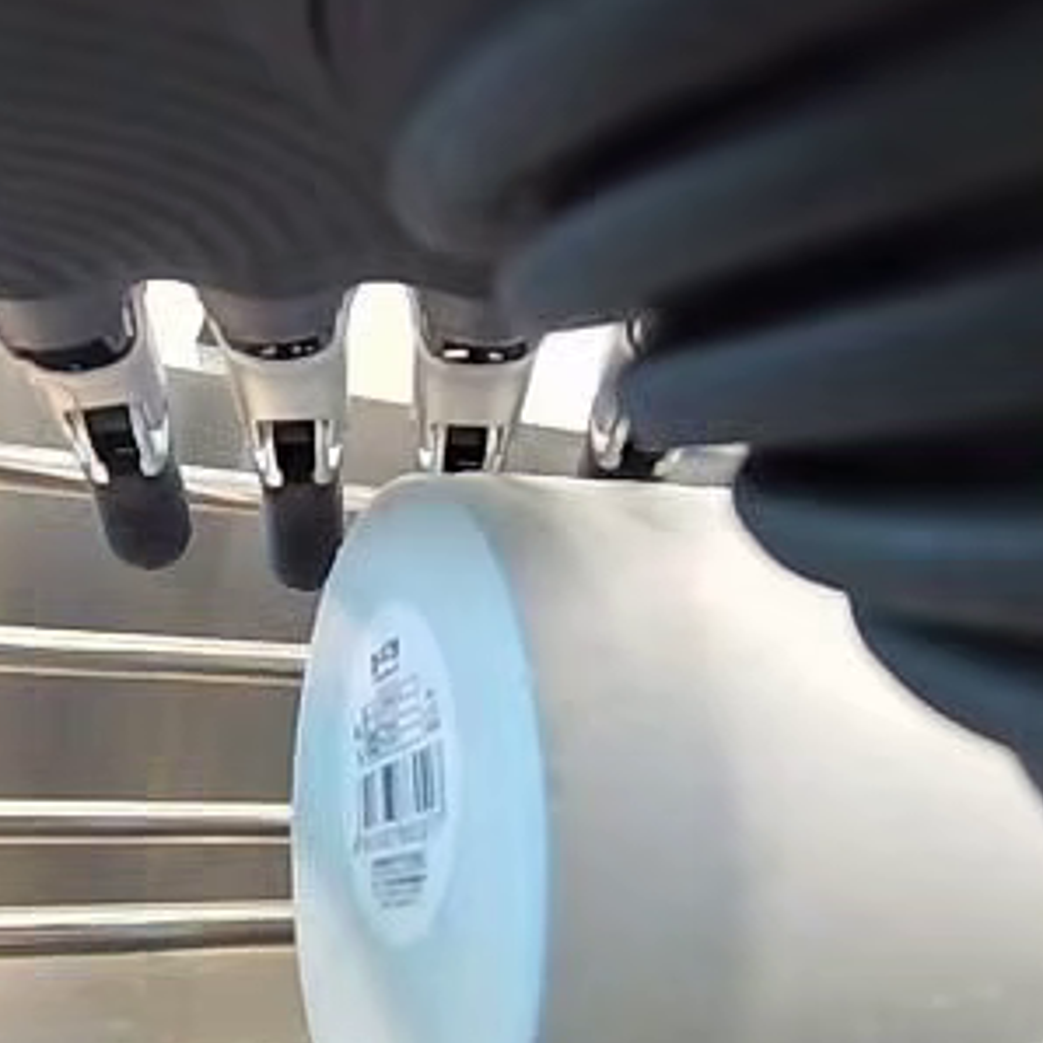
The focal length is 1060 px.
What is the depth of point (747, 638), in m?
0.092
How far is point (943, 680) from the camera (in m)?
0.071
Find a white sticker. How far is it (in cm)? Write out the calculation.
Position in the image: (407, 824)
Edge pixels: (404, 607), (404, 939)
Span in pixels = 939 - 607 = 332 px
Physical span ≈ 3.1 cm
Depth = focal length × physical span / span in pixels = 1060 × 3.1 / 332 = 9.9 cm
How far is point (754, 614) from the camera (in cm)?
9.3
